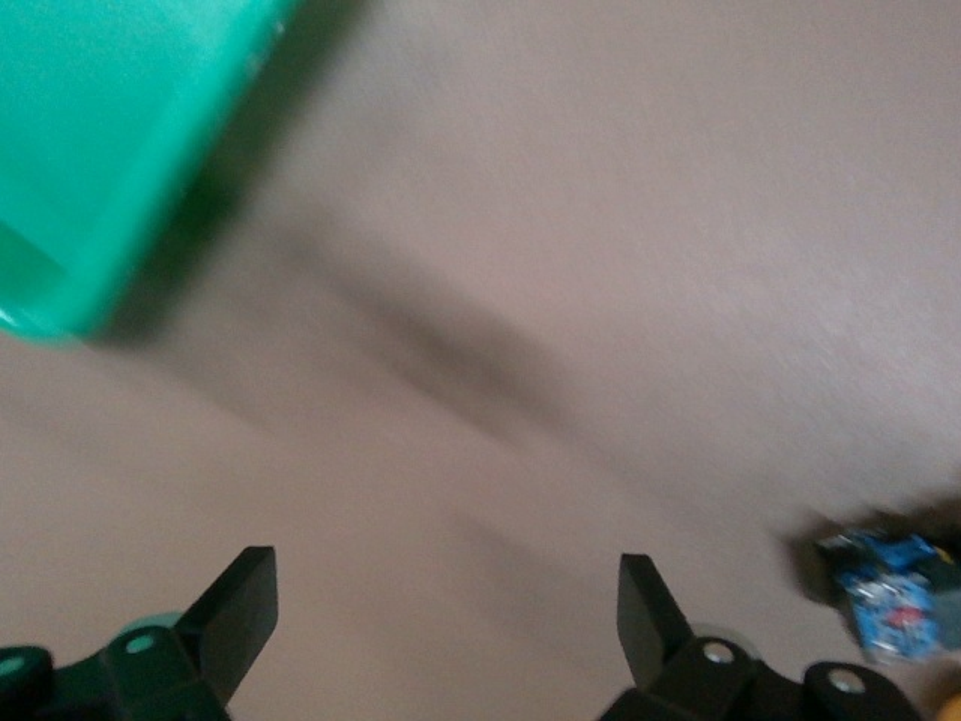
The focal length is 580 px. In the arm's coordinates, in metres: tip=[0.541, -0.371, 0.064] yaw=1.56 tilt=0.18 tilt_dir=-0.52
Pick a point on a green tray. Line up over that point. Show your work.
Green tray: pixel (122, 90)
Spot straight below the gripper: (474, 481)
Offset right in the image ~ -0.119 m
Offset up in the image ~ 0.147 m
Image right, in the arm's axes = (cos(yaw), sin(yaw)) = (cos(1.56), sin(1.56)) = (0.011, 1.000)
Image up, in the arm's axes = (-sin(yaw), cos(yaw)) = (-1.000, 0.011)
Move = offset right * image right + offset up * image up = -0.119 * (0.011, 1.000) + 0.147 * (-1.000, 0.011) = (-0.148, -0.117) m
New position = tip + move = (0.541, -0.371) + (-0.148, -0.117) = (0.393, -0.488) m
Distance to move = sqrt((-0.148)**2 + (-0.117)**2) = 0.189 m
Already lined up (within 0.02 m)? 0.189 >= 0.02, so no
